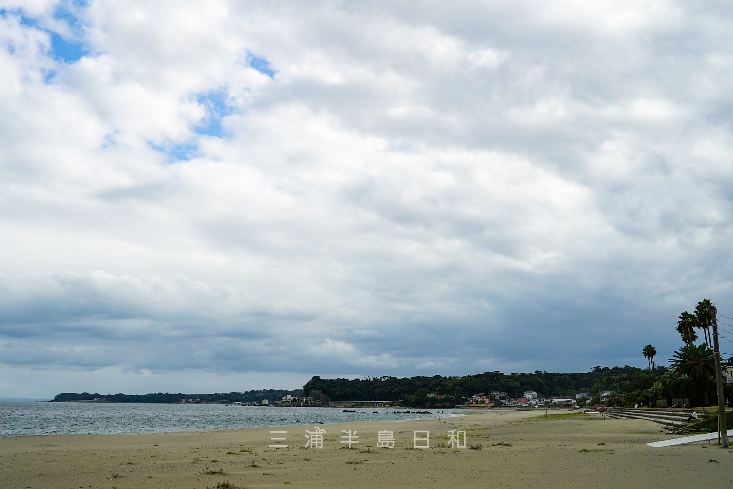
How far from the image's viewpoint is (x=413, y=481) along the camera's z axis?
14.9 m

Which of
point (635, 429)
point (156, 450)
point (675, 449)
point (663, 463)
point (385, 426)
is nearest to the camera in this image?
point (663, 463)

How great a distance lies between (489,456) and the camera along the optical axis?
21141mm

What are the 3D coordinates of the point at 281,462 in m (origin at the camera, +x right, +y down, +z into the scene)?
(-3.66, 9.35, 20.06)

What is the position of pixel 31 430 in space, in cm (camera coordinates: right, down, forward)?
(-3854, 2132, 5375)

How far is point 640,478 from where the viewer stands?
48.4 ft

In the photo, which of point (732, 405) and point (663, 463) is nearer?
point (663, 463)

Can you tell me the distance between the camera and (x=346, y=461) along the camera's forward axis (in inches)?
785

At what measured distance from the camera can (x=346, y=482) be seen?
1473cm

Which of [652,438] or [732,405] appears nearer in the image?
[652,438]

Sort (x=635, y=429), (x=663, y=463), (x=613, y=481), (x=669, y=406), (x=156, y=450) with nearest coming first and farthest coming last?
(x=613, y=481) < (x=663, y=463) < (x=156, y=450) < (x=635, y=429) < (x=669, y=406)

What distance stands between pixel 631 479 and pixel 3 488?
19.4 meters

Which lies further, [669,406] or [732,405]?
[669,406]

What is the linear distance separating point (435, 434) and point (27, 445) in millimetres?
29535

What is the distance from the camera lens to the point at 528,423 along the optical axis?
6006 centimetres

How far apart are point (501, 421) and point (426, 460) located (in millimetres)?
59498

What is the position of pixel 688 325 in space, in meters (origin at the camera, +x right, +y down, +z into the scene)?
(49.94, 12.60, 72.56)

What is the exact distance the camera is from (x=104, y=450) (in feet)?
89.1

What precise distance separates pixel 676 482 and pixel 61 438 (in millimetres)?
41633

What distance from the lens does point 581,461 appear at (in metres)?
18.7

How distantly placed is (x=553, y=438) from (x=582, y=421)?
26.9m

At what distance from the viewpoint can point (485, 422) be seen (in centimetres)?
6875

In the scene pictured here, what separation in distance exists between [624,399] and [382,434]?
5934 centimetres
